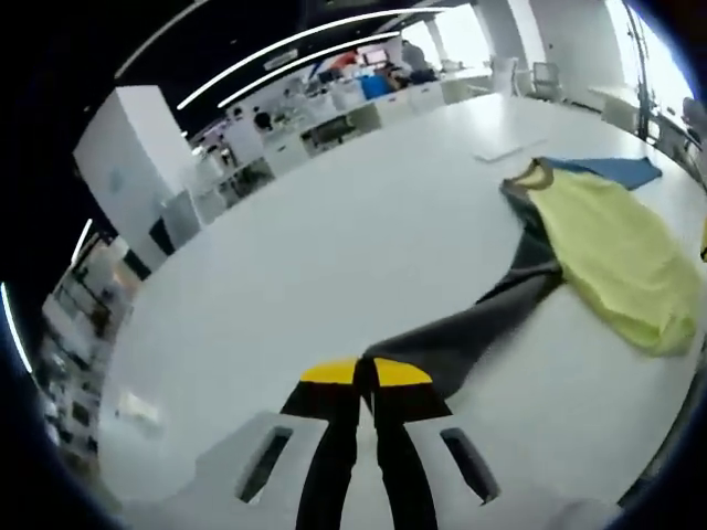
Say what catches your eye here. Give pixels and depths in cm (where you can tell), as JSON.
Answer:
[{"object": "grey sleeve", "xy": [486, 320]}, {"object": "blue template", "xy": [619, 169]}, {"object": "garment", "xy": [619, 254]}, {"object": "table", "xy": [331, 254], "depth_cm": 39.0}]

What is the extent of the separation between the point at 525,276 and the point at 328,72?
6150 mm

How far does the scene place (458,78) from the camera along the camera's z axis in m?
2.06

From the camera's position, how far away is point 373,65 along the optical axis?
12.580 feet

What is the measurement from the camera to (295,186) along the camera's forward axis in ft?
2.37

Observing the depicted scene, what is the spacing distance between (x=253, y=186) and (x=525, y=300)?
455.5 centimetres

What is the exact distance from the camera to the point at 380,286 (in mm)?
304

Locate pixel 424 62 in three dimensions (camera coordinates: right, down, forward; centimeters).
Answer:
(118.7, -378.7, 320.0)

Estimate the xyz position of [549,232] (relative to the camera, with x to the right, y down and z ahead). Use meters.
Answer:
(0.256, -0.037, 0.246)

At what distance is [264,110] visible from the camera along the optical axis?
5793mm

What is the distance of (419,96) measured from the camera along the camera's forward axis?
194.5cm

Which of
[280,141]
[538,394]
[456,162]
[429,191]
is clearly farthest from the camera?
[280,141]

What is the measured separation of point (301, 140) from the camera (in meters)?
1.99

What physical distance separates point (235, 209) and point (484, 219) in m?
0.90

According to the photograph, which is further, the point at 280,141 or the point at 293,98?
the point at 293,98

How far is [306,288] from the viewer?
0.35 m

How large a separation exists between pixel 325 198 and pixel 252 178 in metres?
4.51

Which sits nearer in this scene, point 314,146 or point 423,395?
point 423,395
